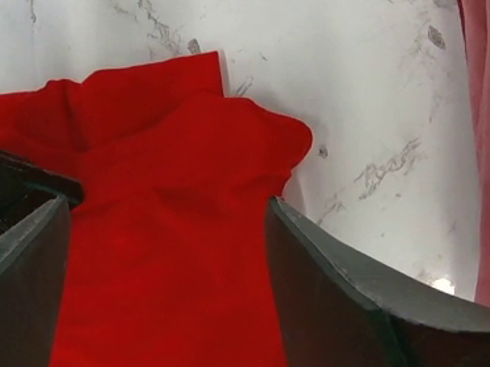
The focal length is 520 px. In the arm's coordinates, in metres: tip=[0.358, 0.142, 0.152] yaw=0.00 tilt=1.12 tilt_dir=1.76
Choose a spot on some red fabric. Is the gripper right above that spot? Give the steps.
Red fabric: pixel (169, 363)
Spot straight below the gripper: (252, 230)
Gap right in the picture ≈ -0.043 m
Gap up in the picture ≈ -0.064 m
Picture right, in the arm's axes = (cos(yaw), sin(yaw)) = (cos(0.00), sin(0.00)) = (1.000, 0.000)
Picture up, in the arm's axes = (-sin(yaw), cos(yaw)) = (0.000, 1.000)
Move = gap right × picture right + gap up × picture up = -0.043 × (1.000, 0.000) + (-0.064) × (0.000, 1.000) = (-0.043, -0.064) m
Goal = tip + move = (0.358, 0.142) + (-0.043, -0.064) = (0.315, 0.078) m
Length of the move = √((-0.043)² + (-0.064)²) = 0.077 m
Lined up (within 0.02 m)? 0.077 ≥ 0.02, so no
